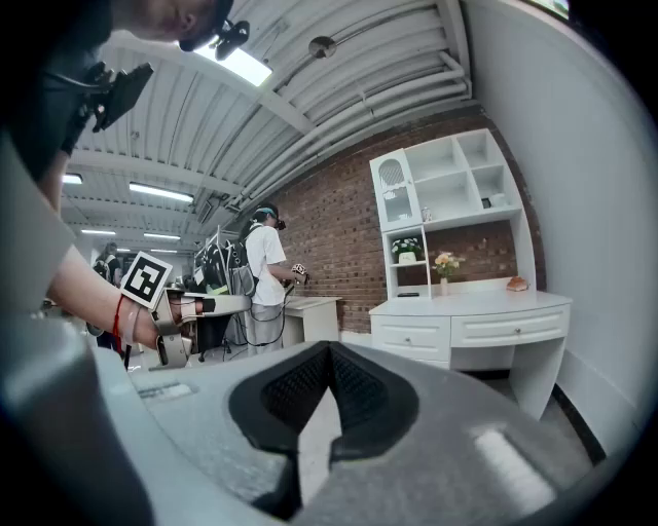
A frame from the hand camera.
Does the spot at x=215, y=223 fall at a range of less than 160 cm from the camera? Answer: no
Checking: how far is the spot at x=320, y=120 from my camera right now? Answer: 160.3 cm
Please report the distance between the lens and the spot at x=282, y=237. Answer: 231.1 cm
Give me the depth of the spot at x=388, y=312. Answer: 73.9 cm
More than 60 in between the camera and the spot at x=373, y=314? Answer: no
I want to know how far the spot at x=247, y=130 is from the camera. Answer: 157.4 cm
